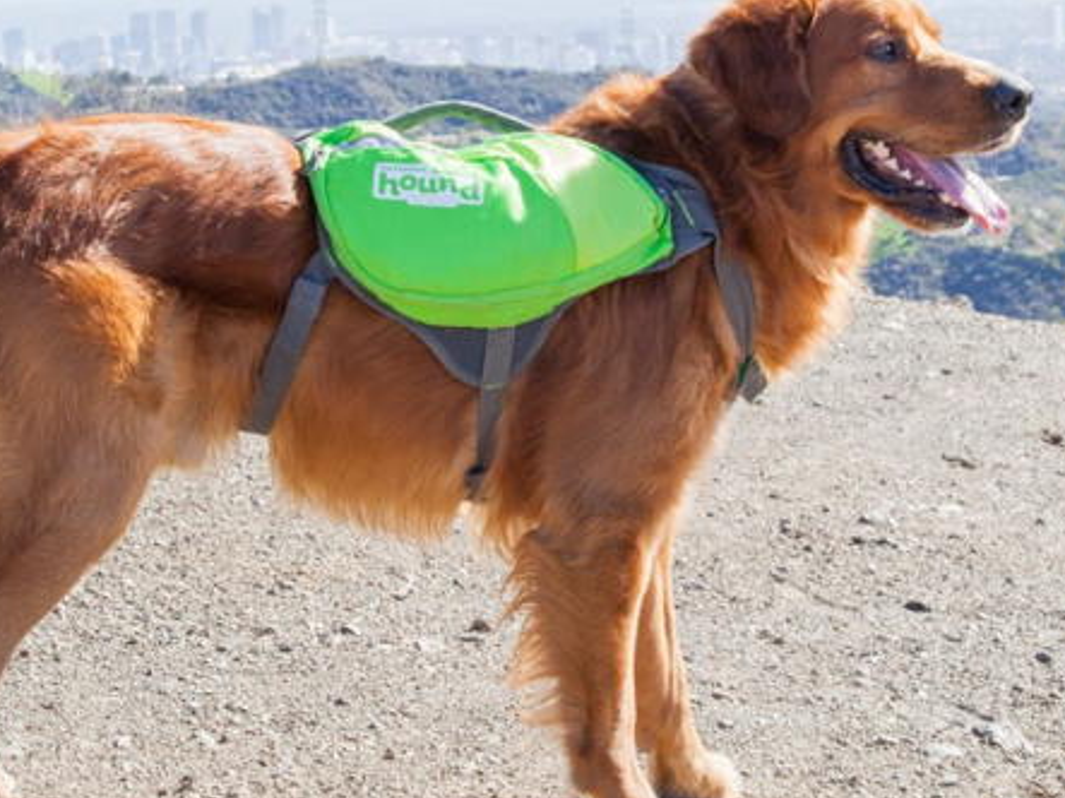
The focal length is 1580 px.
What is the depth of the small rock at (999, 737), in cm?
456.2
